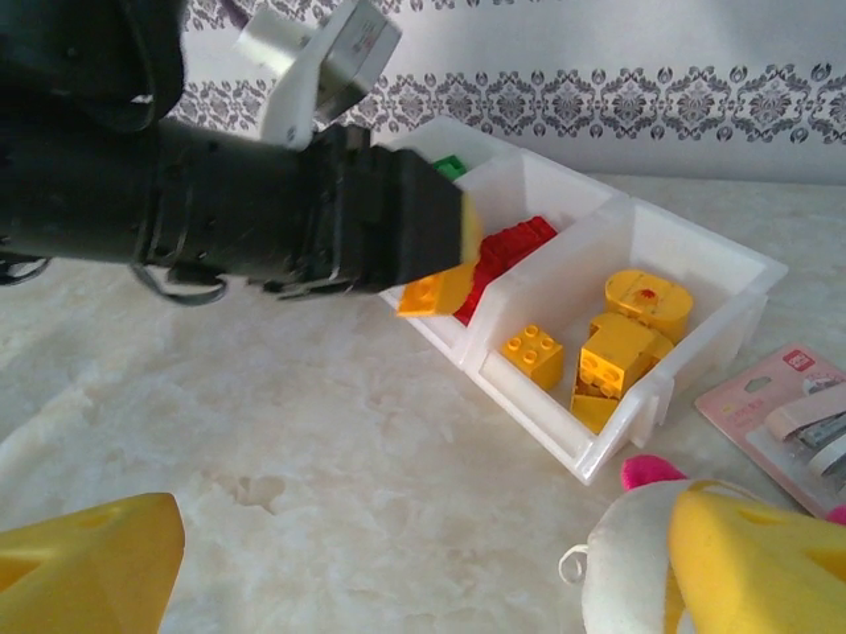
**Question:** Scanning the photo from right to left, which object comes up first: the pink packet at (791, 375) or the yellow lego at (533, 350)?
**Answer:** The pink packet

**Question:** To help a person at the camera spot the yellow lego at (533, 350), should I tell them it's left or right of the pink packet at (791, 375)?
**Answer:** Left

